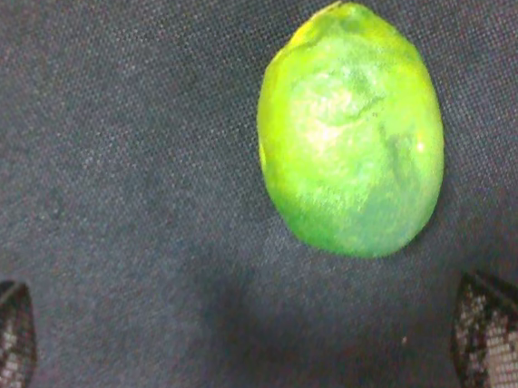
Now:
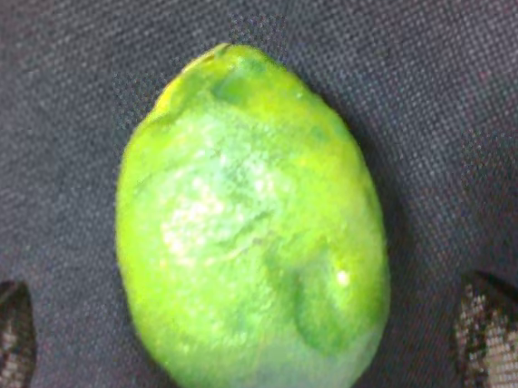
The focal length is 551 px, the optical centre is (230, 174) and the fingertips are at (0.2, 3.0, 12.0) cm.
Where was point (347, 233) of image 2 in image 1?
[426, 117]
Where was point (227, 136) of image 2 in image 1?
[353, 51]
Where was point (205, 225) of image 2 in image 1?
[340, 105]
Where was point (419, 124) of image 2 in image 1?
[450, 79]
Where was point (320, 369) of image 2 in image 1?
[405, 206]
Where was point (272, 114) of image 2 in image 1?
[380, 40]
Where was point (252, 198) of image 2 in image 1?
[370, 89]
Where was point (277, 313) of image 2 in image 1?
[384, 162]
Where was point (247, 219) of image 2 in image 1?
[367, 101]
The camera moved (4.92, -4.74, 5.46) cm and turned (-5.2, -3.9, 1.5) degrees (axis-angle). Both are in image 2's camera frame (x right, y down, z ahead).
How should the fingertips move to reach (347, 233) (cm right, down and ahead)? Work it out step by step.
In image 1: (426, 117)
Lens distortion: small
Corrected for the turn = (426, 117) rotated by (5.2, 3.9, -1.5) degrees = (470, 58)
Disparity in y = 58 - 233 = -175 px
Pixels from centre = 58 - 174 = -116 px
Depth = (focal length × move down - pixels from centre × move ahead) / disparity = (551 × (-4.74) - (-116) × 5.46) / (-175) = (-2611.74 - (-633.36)) / (-175) = -1978.38 / (-175) = 11.3 cm
Right of the camera = (x - centre x) × depth / focal length = (347 - 230) × 11.3 / 551 = 2.4 cm
Down from the camera = (y - centre y) × depth / focal length = (233 - 174) × 11.3 / 551 = 1.2 cm
Offset = (right, down, depth) - fingertips = (2.4, 1.2, 11.3) - (0.2, 3.0, 12.0) = (2.2, -1.8, -0.7) cm
Between the fingers? no
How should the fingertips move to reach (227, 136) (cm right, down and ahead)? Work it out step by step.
In image 1: (353, 51)
Lens distortion: small
Corrected for the turn = (353, 51) rotated by (5.2, 3.9, -1.5) degrees = (393, -9)
Disparity in x = 393 - 227 = 166 px
Pixels from centre = 393 - 230 = 163 px
Depth = (focal length × move right - pixels from centre × move ahead) / disparity = (551 × 4.92 - 163 × 5.46) / 166 = (2710.92 - 889.98) / 166 = 1820.94 / 166 = 11.0 cm
Right of the camera = (x - centre x) × depth / focal length = (227 - 230) × 11.0 / 551 = -0.1 cm
Down from the camera = (y - centre y) × depth / focal length = (136 - 174) × 11.0 / 551 = -0.8 cm
Offset = (right, down, depth) - fingertips = (-0.1, -0.8, 11.0) - (0.2, 3.0, 12.0) = (-0.3, -3.8, -1.0) cm
Between the fingers? no
